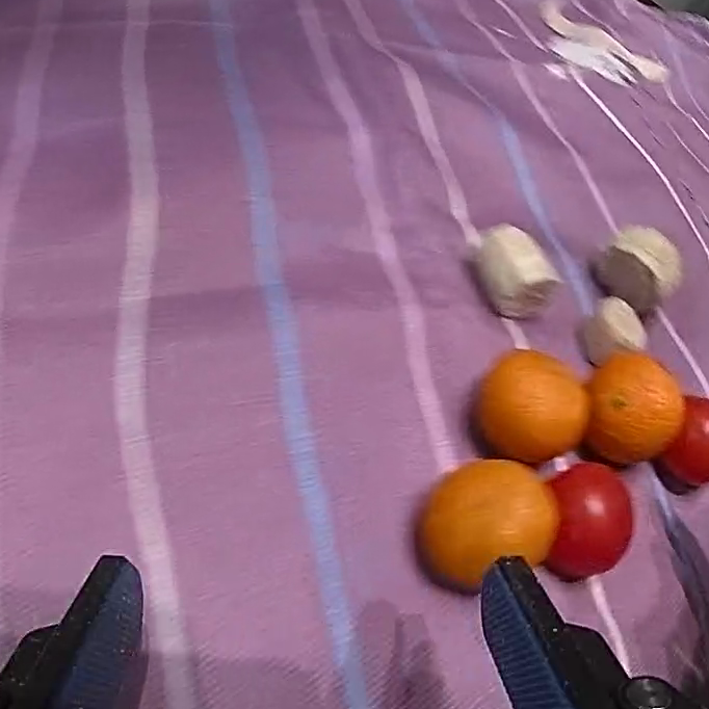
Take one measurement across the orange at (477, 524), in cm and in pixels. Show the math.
Real span ≈ 3.7 cm
Opposite edges: (420, 549), (551, 493)
Span in pixels = √((551 − 420)² + (549 − 493)²) = 142 px
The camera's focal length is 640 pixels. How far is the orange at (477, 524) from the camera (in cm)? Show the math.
Distance from the camera = focal length × real span / span in pixels = 640 × 3.7 / 142 = 16.7 cm
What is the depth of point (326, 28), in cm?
27.1
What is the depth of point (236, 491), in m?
0.166
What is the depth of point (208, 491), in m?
0.163
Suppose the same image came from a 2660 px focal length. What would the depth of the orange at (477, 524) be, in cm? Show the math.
Distance from the camera = focal length × real span / span in pixels = 2660 × 3.7 / 142 = 69.3 cm
